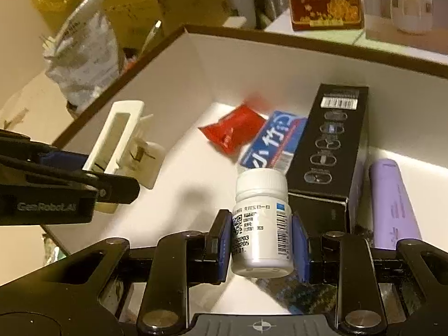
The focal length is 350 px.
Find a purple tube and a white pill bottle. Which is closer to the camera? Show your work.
Purple tube: at (394, 221), depth ≈ 25.2 cm
White pill bottle: at (260, 226), depth ≈ 13.0 cm
Depths: 13.0 < 25.2
Answer: white pill bottle
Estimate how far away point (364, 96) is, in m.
0.276
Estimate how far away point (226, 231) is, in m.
0.117
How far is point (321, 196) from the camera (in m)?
0.207
